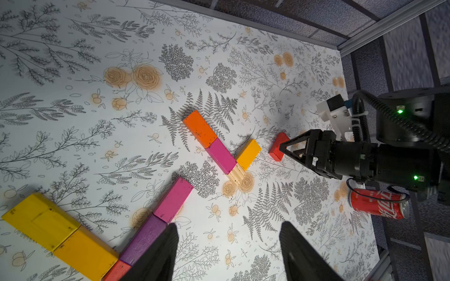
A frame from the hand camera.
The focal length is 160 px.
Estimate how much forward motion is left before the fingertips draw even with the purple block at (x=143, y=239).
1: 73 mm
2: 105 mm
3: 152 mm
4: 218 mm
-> 1
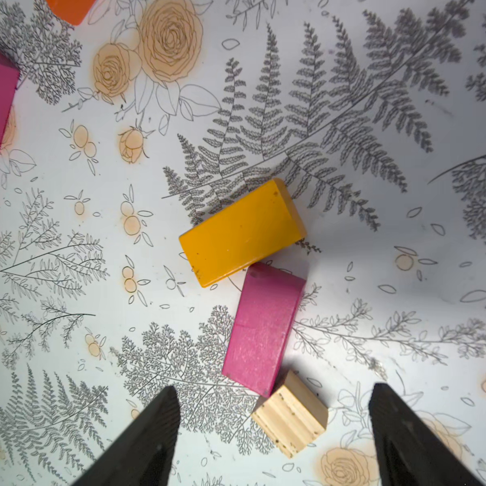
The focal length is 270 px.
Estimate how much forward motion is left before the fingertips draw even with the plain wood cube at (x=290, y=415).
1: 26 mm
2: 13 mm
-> 1
